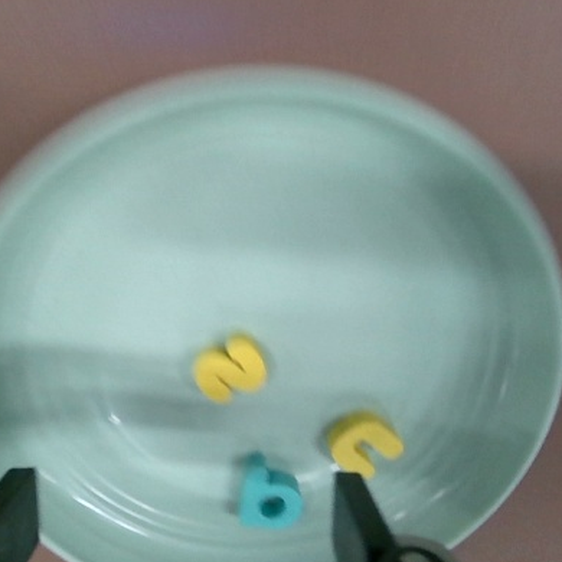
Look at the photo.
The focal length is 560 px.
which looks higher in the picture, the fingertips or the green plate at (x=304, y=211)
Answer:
the green plate at (x=304, y=211)
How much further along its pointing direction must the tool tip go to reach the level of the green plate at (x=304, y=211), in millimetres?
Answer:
about 27 mm
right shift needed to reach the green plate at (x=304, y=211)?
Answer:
yes
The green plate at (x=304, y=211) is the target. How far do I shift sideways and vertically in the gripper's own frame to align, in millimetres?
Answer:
36 mm to the right and 81 mm up
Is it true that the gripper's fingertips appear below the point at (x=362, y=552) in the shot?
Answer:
no
